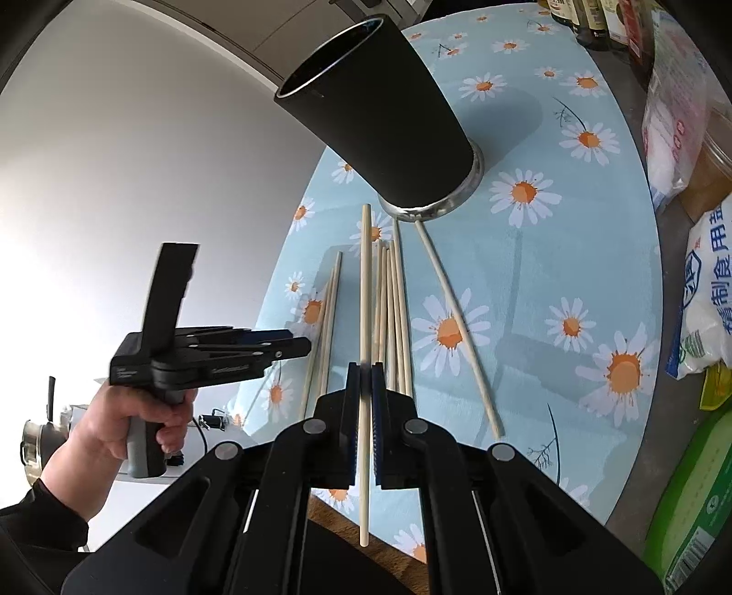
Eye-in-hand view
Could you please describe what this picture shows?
A black gripper holds a thin wooden stick over a light blue, daisy-patterned surface with more sticks and a black cylindrical container on it, while a hand on the left holds another black device.
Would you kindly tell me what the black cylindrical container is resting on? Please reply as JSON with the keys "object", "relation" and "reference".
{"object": "black cylindrical container", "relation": "on", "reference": "light blue daisy-patterned surface"}
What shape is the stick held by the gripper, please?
It is long, thin and straight.
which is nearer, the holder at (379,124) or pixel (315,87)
pixel (315,87)
